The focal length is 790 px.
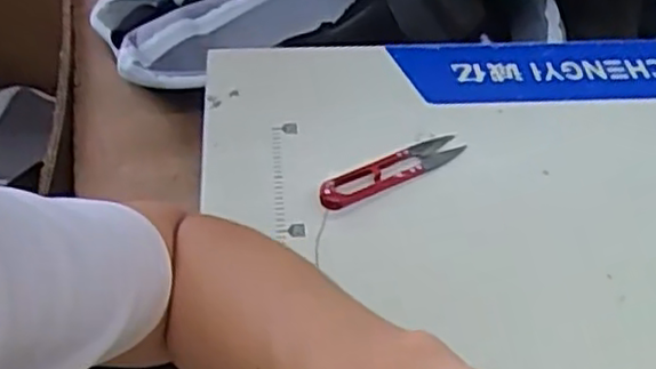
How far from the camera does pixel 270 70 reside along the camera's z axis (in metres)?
0.624

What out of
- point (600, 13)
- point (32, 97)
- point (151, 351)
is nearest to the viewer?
point (151, 351)

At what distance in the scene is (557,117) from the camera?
23.88 inches

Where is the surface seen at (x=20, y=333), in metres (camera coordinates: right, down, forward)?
(-0.112, 0.054, 0.283)

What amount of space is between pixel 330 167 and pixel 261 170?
0.049 meters

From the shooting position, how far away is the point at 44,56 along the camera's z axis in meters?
1.041

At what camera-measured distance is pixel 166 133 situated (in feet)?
2.583

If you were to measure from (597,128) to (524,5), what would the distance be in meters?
0.214

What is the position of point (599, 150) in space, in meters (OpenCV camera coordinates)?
(0.195, -0.025, 0.570)

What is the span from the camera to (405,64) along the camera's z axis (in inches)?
25.06

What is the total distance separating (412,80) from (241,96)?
5.29 inches

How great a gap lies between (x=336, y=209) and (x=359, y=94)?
11.5 cm

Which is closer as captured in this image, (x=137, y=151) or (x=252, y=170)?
(x=252, y=170)

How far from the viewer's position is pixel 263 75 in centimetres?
61.8

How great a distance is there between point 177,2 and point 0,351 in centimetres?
60.4

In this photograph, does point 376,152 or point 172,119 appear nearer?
point 376,152

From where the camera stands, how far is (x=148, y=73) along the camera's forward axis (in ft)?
2.469

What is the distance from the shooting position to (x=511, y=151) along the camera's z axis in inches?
22.63

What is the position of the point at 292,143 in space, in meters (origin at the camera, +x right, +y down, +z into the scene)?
(-0.026, -0.030, 0.576)

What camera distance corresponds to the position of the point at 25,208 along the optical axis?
31.2cm

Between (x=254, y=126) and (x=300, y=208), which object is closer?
(x=300, y=208)

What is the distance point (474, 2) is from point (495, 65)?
0.130m

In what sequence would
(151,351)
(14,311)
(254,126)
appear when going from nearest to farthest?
(14,311)
(151,351)
(254,126)
